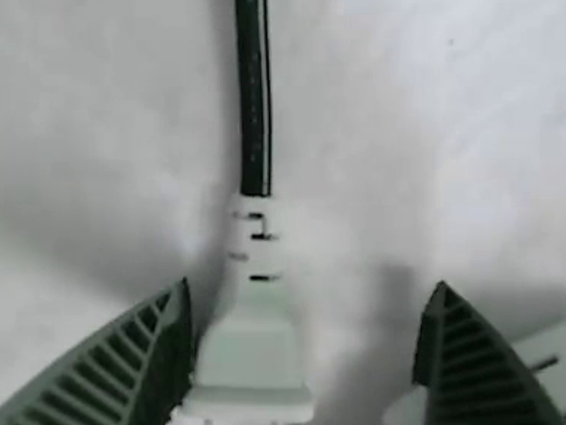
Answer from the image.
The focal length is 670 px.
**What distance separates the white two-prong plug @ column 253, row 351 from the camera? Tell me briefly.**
About 123 millimeters from the camera.

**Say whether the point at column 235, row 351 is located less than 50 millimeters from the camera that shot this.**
No.

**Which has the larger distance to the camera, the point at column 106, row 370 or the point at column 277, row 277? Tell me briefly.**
The point at column 277, row 277.

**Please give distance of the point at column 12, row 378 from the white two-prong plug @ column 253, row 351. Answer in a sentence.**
My estimate is 47 millimeters.

